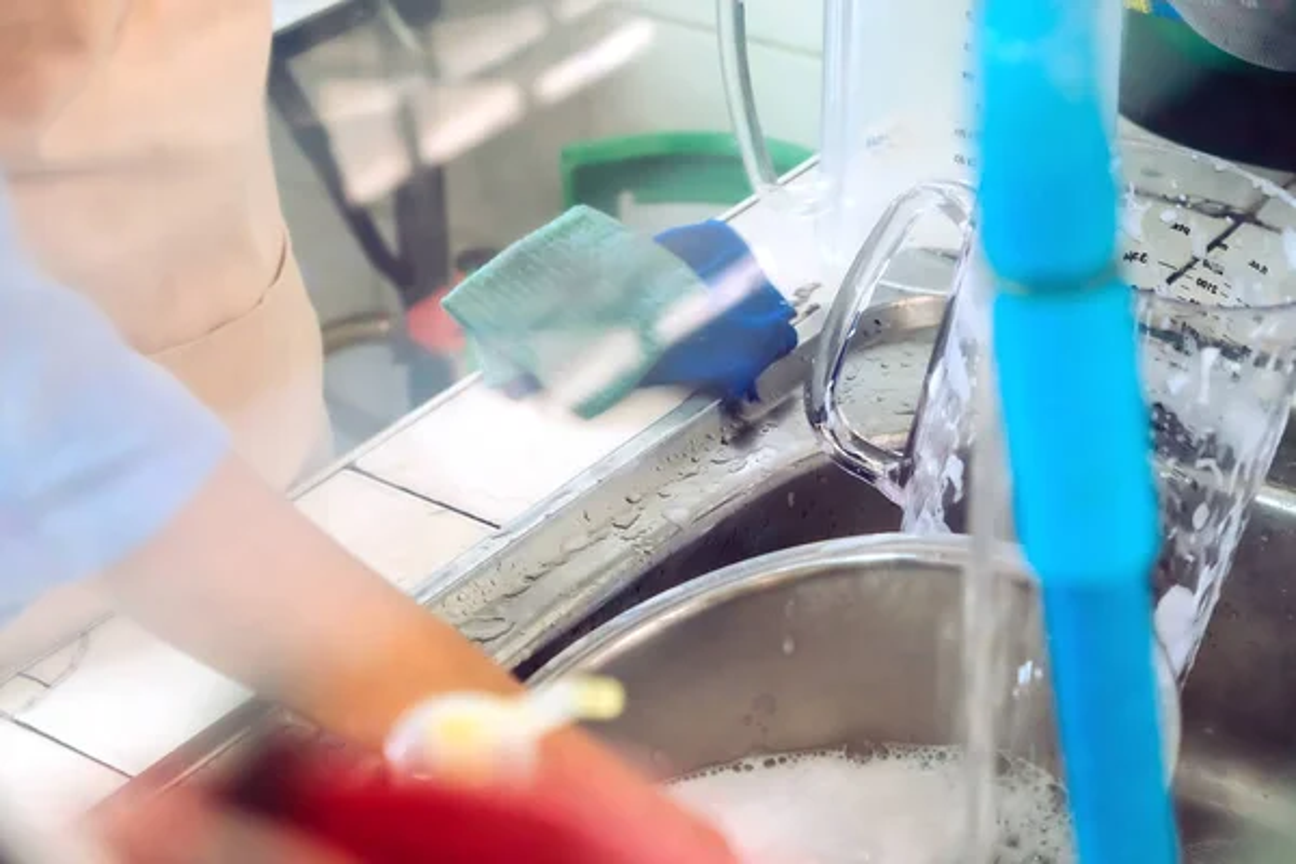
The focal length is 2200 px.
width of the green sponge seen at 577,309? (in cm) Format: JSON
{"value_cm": 9.9}
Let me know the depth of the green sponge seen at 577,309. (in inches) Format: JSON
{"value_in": 41.9}
